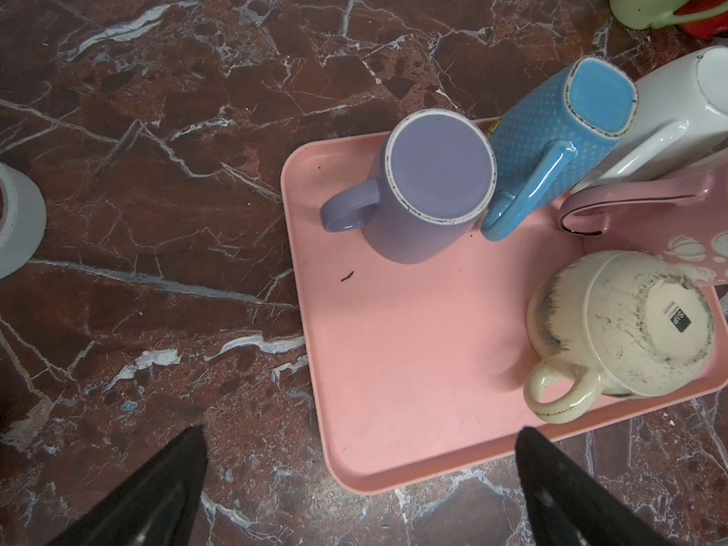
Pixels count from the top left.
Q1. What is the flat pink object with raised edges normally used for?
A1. Holding or carrying items

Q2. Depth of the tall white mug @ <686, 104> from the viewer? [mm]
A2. Around 211 mm.

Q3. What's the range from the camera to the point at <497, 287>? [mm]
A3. Around 277 mm.

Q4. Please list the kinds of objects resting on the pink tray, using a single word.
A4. Mugs

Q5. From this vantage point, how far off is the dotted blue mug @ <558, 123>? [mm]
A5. Around 194 mm.

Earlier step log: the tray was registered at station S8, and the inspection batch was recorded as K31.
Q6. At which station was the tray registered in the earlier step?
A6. Station S8

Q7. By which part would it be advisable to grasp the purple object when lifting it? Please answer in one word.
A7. Handle

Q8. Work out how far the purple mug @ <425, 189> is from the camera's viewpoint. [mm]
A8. Around 190 mm.

